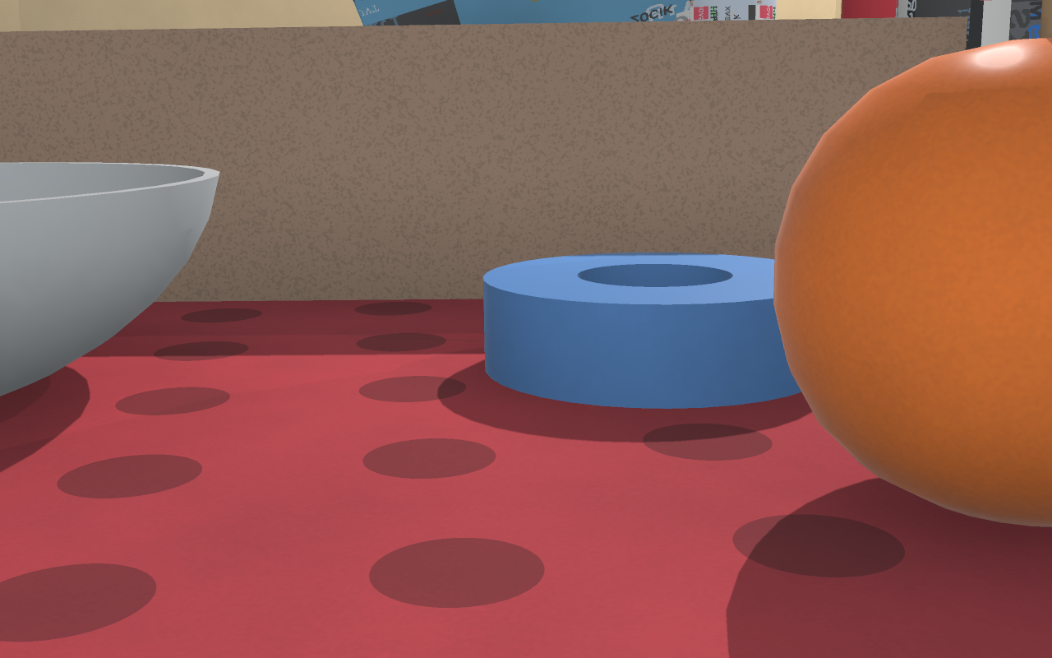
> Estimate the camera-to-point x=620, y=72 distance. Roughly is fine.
12 in
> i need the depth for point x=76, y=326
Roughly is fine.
8 in
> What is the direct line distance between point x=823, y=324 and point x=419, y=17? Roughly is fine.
19 in
